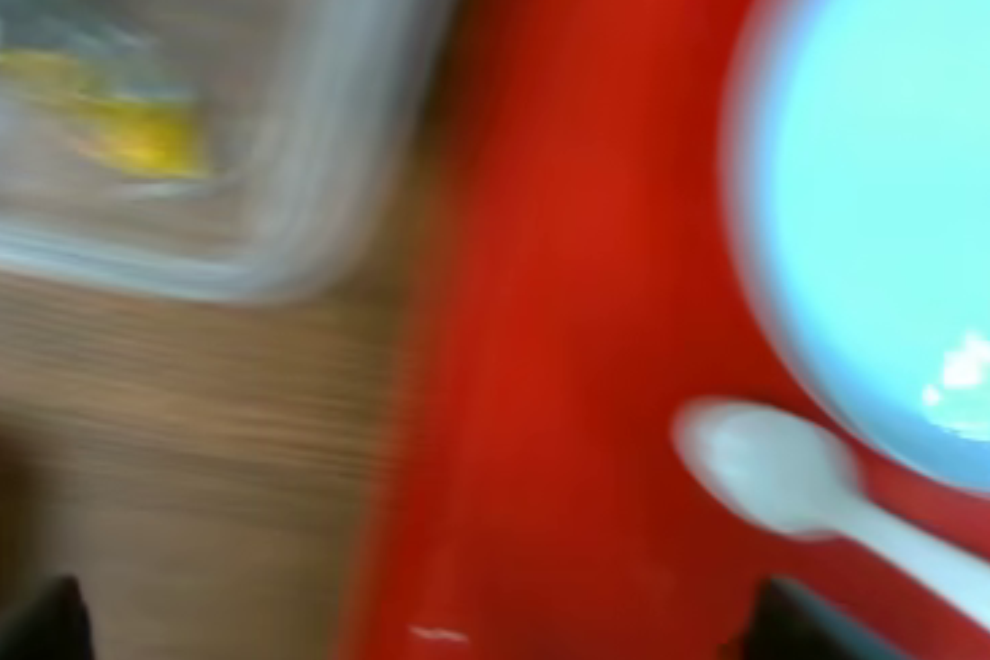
How far ahead along the tool axis is the white spoon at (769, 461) from the TCP, in mm? Answer: around 142 mm
Find the distance between the red tray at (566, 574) and the camera. In mm, please. Answer: around 257 mm
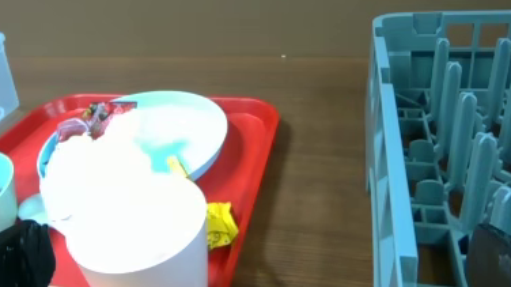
How far ahead along the tool axis is the yellow snack wrapper at (222, 223) from the TCP, in mm? Answer: around 184 mm
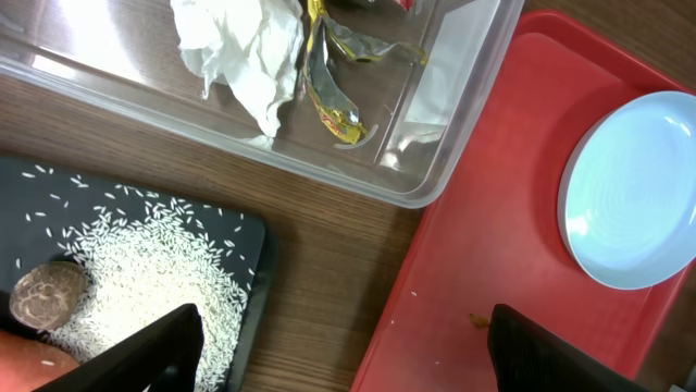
How far ahead along the tool axis is the white tissue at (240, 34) from the TCP, in mm? Answer: around 174 mm
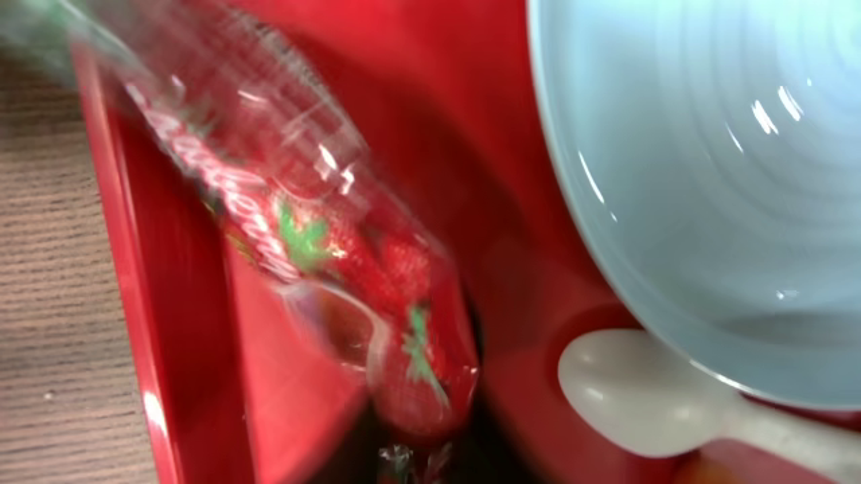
How far ahead along the tool axis is the light blue round plate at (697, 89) from the TCP, in mm? Answer: around 37 mm
